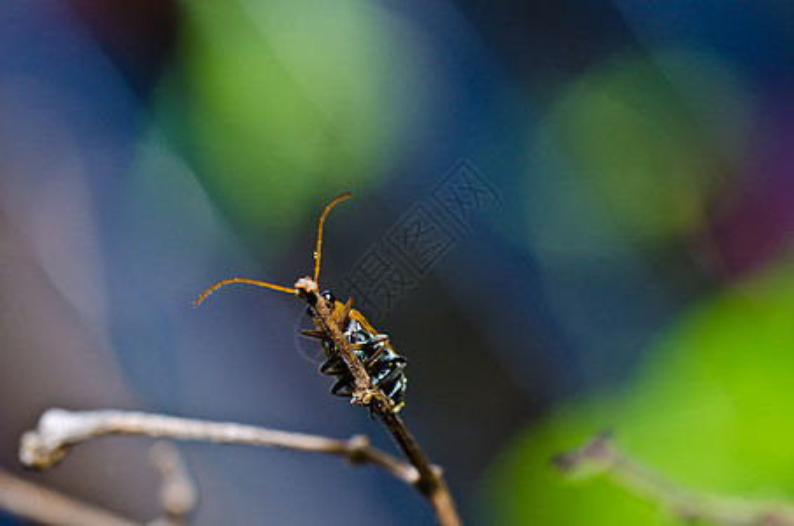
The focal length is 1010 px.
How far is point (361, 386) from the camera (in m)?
0.055
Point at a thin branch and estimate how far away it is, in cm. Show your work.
Position in the image: (170, 426)
Endpoints: (27, 433), (416, 472)
Size in the image = sqrt((416 - 27)**2 + (472 - 433)**2) = 391 px
Physical size ~ 2.3 cm
Depth = focal length * physical size / size in the image = 1010 * 2.3 / 391 = 5.9 cm
